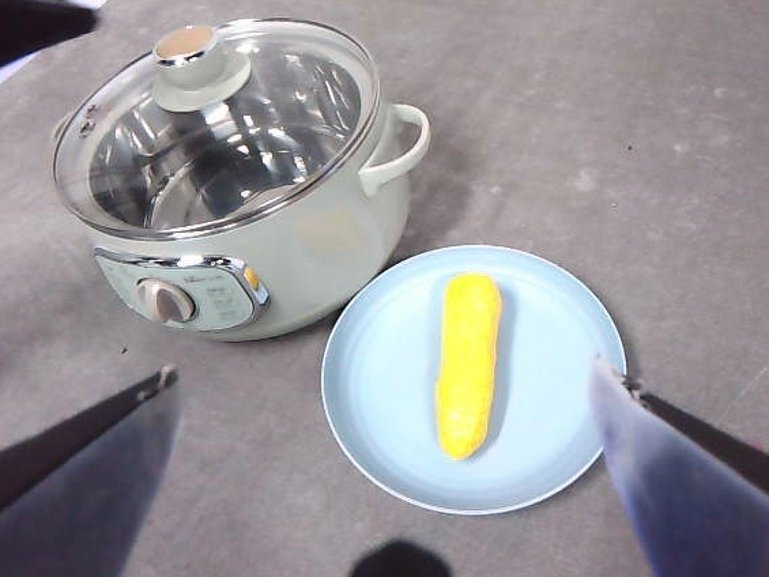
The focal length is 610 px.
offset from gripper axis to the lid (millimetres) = left by 134, up by 0
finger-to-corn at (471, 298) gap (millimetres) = 287
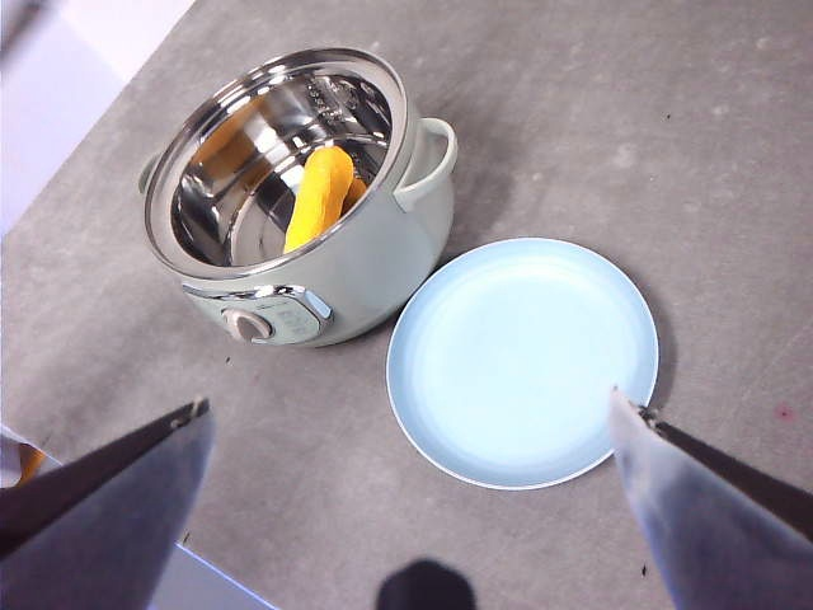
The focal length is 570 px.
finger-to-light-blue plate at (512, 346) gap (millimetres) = 318
